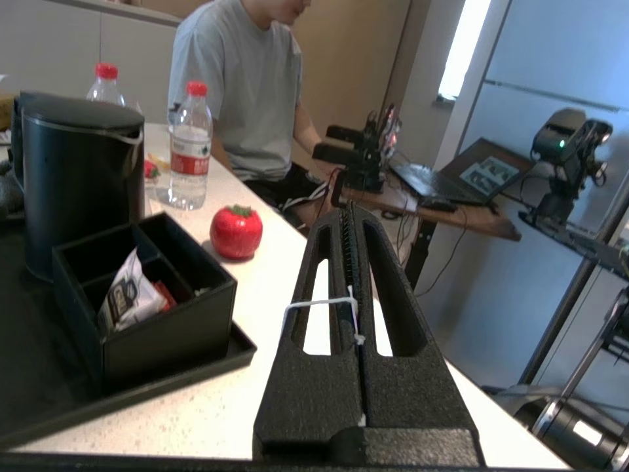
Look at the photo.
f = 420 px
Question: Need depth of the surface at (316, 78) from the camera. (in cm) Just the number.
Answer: 262.8

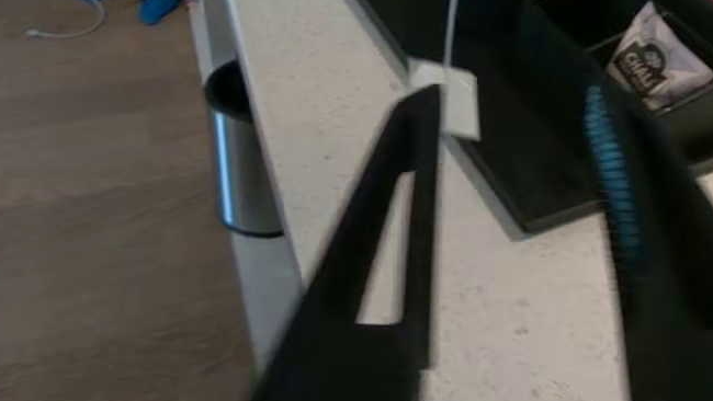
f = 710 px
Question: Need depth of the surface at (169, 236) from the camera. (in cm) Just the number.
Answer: 156.8

